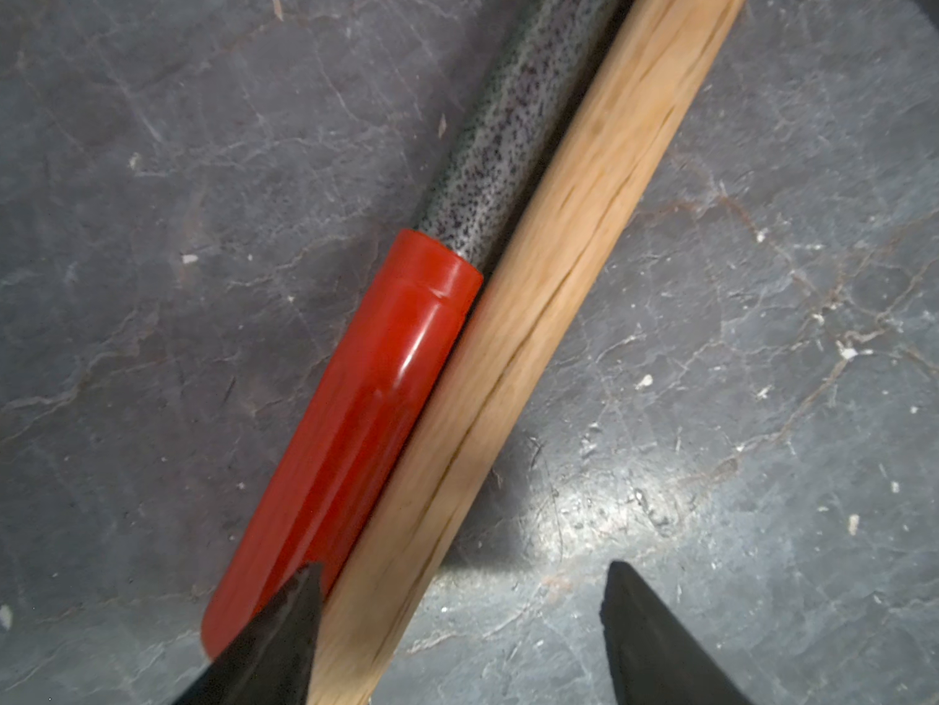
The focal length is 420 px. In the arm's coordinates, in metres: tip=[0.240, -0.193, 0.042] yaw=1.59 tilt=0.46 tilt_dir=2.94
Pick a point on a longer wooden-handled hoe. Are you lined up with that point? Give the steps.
Longer wooden-handled hoe: at (570, 257)
Going straight down, the gripper lands at: (449, 534)
Gap right in the image ≈ 0.029 m
Gap up in the image ≈ 0.074 m
Image right, in the arm's axes = (cos(yaw), sin(yaw)) = (cos(1.59), sin(1.59)) = (-0.019, 1.000)
Image up, in the arm's axes = (-sin(yaw), cos(yaw)) = (-1.000, -0.019)
Move = gap right × image right + gap up × image up = 0.029 × (-0.019, 1.000) + 0.074 × (-1.000, -0.019) = (-0.075, 0.028) m
Target = tip + move = (0.240, -0.193) + (-0.075, 0.028) = (0.165, -0.165) m
Distance to move = √((-0.075)² + 0.028²) = 0.080 m
Lined up (within 0.02 m)? 0.080 ≥ 0.02, so no
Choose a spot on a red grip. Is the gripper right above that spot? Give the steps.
Red grip: at (377, 398)
Going straight down, the gripper lands at: (449, 534)
Gap right in the image ≈ -0.019 m
Gap up in the image ≈ 0.042 m
Image right, in the arm's axes = (cos(yaw), sin(yaw)) = (cos(1.59), sin(1.59)) = (-0.019, 1.000)
Image up, in the arm's axes = (-sin(yaw), cos(yaw)) = (-1.000, -0.019)
Move = gap right × image right + gap up × image up = -0.019 × (-0.019, 1.000) + 0.042 × (-1.000, -0.019) = (-0.042, -0.020) m
Target = tip + move = (0.240, -0.193) + (-0.042, -0.020) = (0.198, -0.213) m
Distance to move = √((-0.042)² + (-0.020)²) = 0.047 m
Lined up (within 0.02 m)? 0.047 ≥ 0.02, so no
